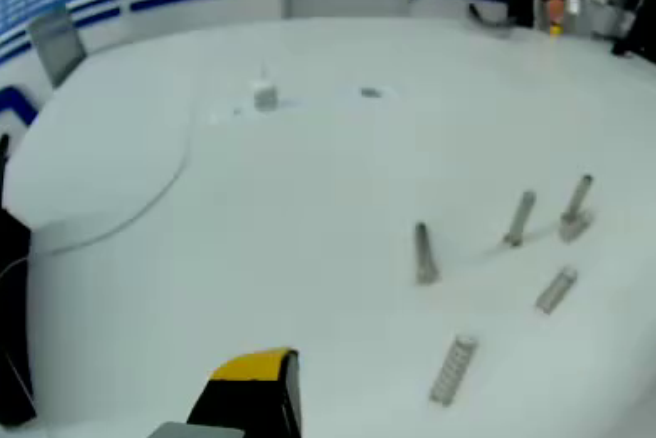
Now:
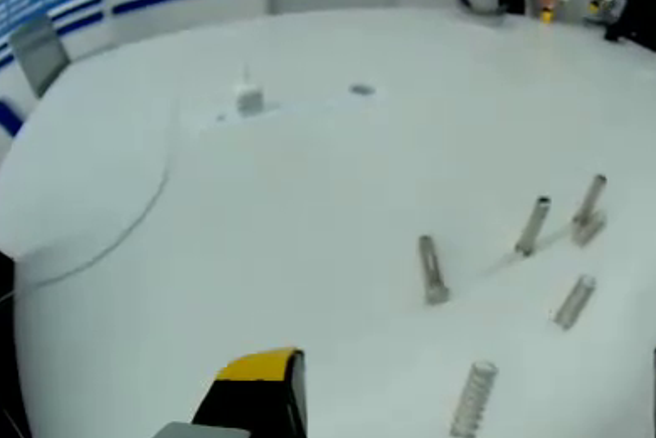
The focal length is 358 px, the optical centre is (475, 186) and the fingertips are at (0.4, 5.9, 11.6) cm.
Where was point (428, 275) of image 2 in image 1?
[420, 259]
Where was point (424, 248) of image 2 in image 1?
[418, 235]
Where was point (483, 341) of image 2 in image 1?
[468, 319]
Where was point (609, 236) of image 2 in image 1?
[596, 233]
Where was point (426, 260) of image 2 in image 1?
[419, 246]
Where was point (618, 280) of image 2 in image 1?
[601, 273]
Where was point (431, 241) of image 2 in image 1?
[425, 229]
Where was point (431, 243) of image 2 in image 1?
[425, 230]
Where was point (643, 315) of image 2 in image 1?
[627, 307]
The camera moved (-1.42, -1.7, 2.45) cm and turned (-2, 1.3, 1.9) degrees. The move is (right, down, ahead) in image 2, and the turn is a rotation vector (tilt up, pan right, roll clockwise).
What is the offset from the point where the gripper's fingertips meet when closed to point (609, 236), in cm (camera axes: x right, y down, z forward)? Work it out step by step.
Match in image 1: (596, 233)
Lens distortion: too large to triangulate
Estimated depth ~ 34.7 cm
Right of the camera ~ 13.8 cm
Down from the camera ~ 5.2 cm
Offset = (right, down, depth) - fingertips = (13.8, 5.2, 34.7) - (0.4, 5.9, 11.6) = (13.4, -0.7, 23.1) cm
Between the fingers? no
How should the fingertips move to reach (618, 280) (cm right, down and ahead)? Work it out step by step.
Match in image 1: (601, 273)
Lens distortion: too large to triangulate
Estimated depth ~ 29.9 cm
Right of the camera ~ 13.0 cm
Down from the camera ~ 8.5 cm
Offset = (right, down, depth) - fingertips = (13.0, 8.5, 29.9) - (0.4, 5.9, 11.6) = (12.6, 2.6, 18.3) cm
Between the fingers? no
